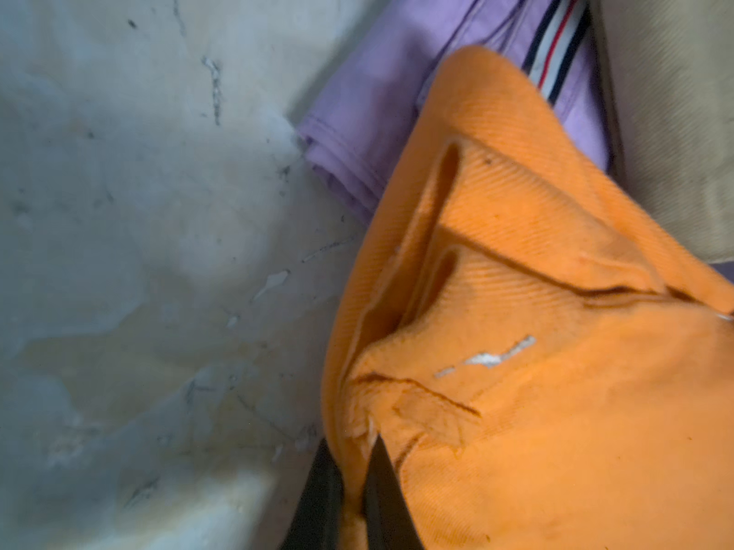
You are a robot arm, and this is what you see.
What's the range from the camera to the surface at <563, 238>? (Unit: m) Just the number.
0.083
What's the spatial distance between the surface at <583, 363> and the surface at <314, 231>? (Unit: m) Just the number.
0.096
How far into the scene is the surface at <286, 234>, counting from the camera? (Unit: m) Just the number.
0.100
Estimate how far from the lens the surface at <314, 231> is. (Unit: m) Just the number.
0.104
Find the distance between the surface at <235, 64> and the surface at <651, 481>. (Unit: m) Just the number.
0.219
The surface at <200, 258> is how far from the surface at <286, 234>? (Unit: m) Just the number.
0.027
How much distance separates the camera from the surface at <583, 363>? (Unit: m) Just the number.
0.101
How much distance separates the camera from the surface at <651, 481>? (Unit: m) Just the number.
0.136
